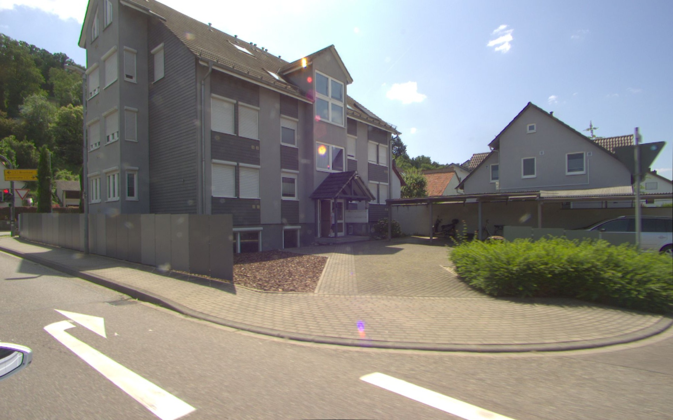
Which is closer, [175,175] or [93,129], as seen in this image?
[175,175]

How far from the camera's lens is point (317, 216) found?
18028 millimetres

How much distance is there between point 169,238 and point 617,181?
24873 mm

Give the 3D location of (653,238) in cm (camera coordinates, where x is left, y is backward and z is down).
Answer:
(-1160, -1261, 77)

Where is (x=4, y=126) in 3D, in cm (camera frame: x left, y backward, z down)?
(6555, -6793, -1713)

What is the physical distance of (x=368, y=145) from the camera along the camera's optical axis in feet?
76.0

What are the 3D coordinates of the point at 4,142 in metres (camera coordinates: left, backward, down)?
(59.60, -61.72, -12.75)

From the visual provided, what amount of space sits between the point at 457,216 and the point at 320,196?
985cm

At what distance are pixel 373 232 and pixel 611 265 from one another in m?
17.3

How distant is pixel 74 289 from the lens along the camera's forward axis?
736 centimetres

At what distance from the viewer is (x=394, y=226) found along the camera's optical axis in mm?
22128

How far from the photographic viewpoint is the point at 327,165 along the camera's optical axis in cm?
1882

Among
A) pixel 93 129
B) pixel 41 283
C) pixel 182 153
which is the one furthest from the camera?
pixel 93 129

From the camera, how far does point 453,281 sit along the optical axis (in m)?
8.20

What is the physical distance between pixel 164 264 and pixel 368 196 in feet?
39.8

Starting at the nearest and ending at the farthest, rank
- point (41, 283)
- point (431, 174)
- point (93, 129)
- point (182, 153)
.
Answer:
point (41, 283) < point (182, 153) < point (93, 129) < point (431, 174)

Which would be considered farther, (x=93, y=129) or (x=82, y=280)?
(x=93, y=129)

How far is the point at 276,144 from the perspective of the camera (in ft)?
55.3

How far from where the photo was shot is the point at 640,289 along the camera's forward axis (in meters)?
5.90

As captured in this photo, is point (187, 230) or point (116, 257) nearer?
point (187, 230)

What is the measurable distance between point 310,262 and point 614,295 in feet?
24.2

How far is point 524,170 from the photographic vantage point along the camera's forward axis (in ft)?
80.2

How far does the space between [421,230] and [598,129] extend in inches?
1261
